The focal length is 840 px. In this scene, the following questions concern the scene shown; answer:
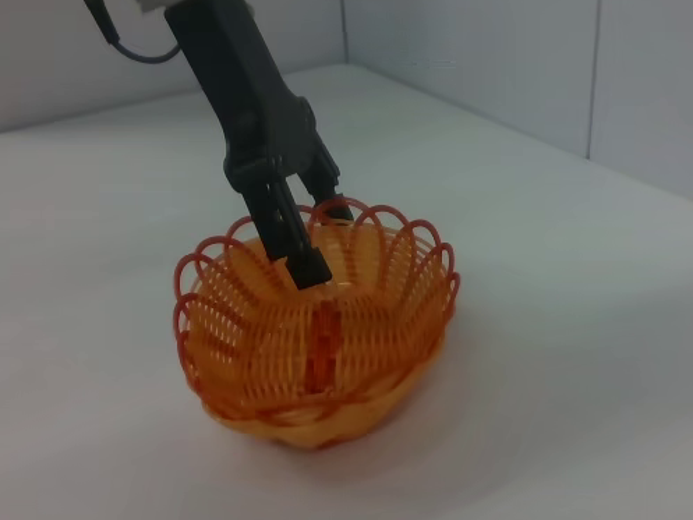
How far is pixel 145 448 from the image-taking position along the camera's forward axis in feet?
1.287

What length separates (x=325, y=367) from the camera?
398 millimetres

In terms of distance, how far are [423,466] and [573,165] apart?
35.8cm

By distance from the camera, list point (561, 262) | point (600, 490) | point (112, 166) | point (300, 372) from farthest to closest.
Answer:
point (112, 166) > point (561, 262) > point (300, 372) > point (600, 490)

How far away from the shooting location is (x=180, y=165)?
72.4cm

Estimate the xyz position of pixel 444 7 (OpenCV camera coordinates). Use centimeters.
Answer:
(8.8, -22.7, 76.6)

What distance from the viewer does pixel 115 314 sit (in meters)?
0.507

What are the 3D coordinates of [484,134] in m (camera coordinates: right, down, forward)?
(0.119, -0.108, 0.729)

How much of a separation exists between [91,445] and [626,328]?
275 mm

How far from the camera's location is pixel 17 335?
19.47 inches

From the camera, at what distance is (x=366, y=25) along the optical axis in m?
0.909

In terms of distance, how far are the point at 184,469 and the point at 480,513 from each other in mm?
132

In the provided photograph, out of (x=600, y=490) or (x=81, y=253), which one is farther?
(x=81, y=253)

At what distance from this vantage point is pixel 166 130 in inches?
32.10

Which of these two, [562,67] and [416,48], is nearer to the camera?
[562,67]

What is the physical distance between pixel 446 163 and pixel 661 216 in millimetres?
182

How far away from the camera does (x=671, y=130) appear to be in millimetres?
568

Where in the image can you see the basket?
(339, 375)
